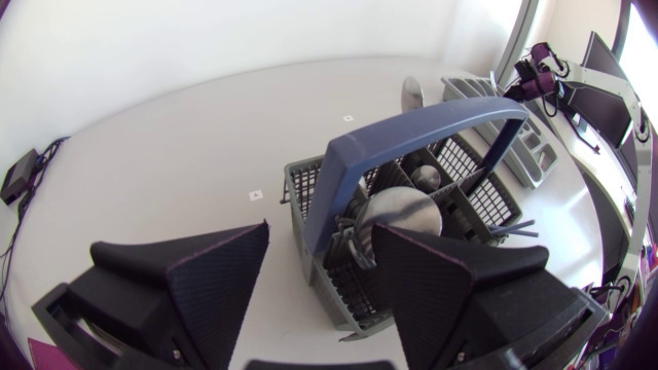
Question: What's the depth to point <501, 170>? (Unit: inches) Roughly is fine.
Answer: I'd say 15 inches.

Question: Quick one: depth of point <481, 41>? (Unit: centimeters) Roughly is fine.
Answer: About 81 centimeters from the camera.

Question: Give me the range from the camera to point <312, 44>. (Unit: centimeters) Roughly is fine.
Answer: Estimated at 58 centimeters.

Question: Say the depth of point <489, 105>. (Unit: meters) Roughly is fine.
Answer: Depth: 0.11 meters.

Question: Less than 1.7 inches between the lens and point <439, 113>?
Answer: no

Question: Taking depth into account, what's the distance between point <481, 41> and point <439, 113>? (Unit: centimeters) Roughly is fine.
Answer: Around 118 centimeters.

